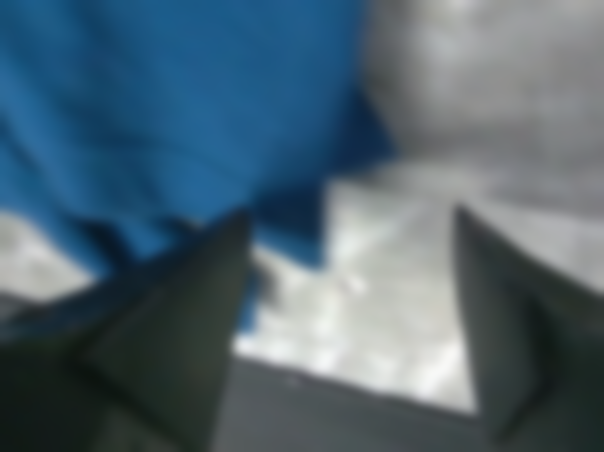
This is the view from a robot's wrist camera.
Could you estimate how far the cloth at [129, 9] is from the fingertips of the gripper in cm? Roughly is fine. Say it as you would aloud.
eight centimetres
